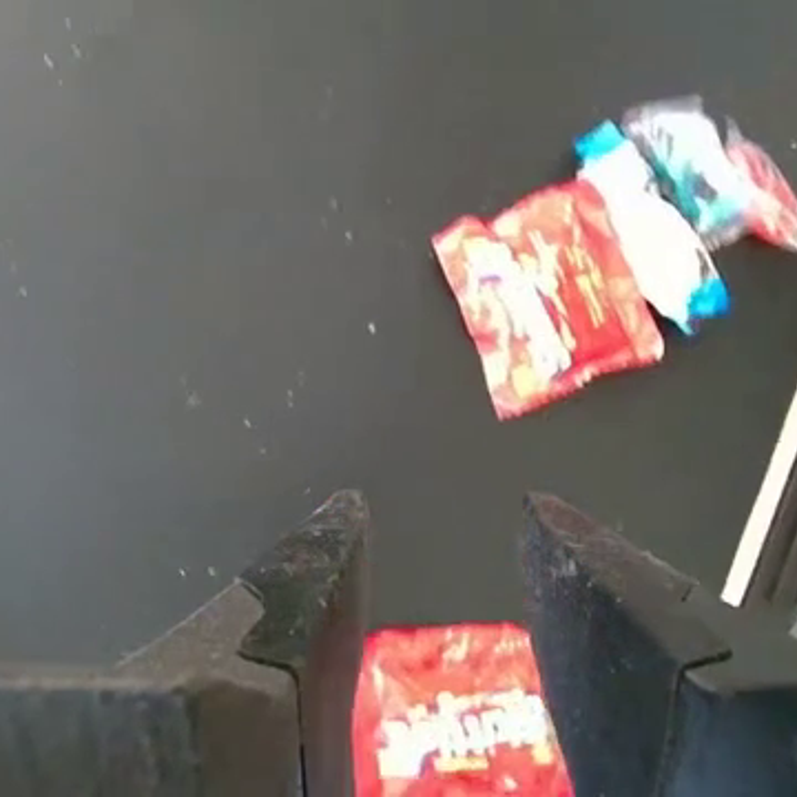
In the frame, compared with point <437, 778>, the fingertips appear higher.
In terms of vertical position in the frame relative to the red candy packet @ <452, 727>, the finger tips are further up.
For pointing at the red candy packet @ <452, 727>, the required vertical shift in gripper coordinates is down.
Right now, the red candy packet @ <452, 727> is 18.2 cm from the gripper tips.
